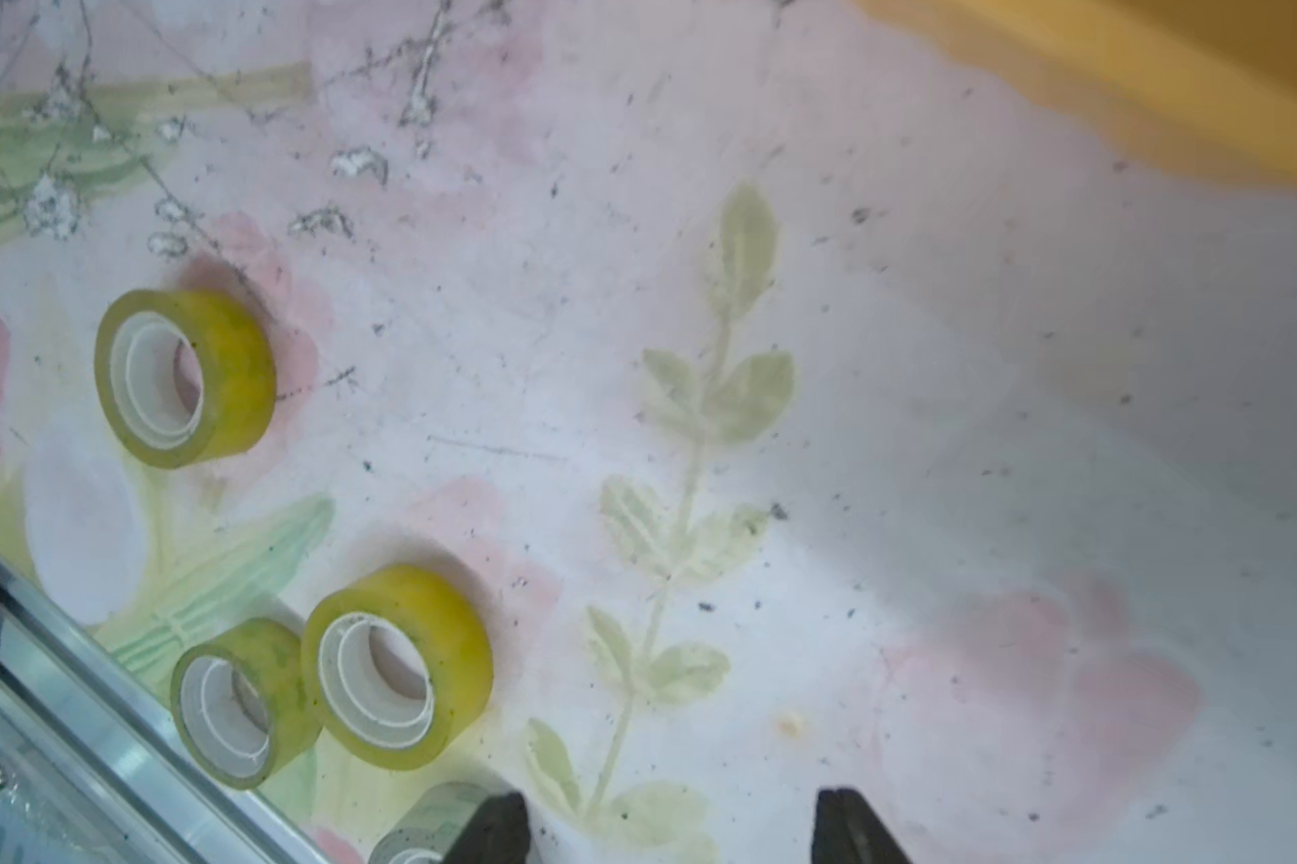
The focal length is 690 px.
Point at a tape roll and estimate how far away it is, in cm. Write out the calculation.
Location: (173, 409)
Edge pixels: (99, 392), (269, 351)
Apparent size = √((269 − 99)² + (392 − 351)²) = 175 px
Physical size ≈ 5.0 cm
Distance = focal length × physical size / apparent size = 690 × 5.0 / 175 = 19.7 cm
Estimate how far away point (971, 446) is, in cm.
14.0
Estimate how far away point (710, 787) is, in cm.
17.2
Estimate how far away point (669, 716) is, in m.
0.17
